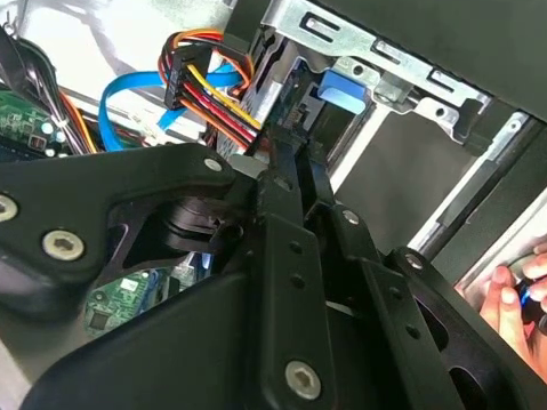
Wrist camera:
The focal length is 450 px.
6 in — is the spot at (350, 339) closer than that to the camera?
yes
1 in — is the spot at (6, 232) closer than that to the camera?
no
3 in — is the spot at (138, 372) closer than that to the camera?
yes
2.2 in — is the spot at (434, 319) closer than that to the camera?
no
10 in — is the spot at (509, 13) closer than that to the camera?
yes
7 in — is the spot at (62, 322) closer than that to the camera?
yes
